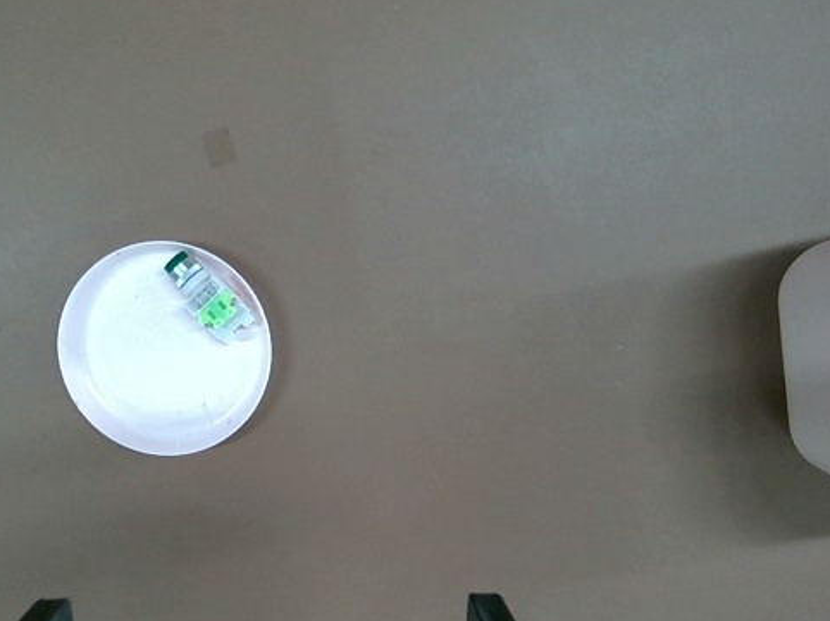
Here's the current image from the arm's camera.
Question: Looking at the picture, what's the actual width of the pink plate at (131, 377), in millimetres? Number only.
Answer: 186

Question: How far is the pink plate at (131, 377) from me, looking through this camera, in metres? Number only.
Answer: 0.590

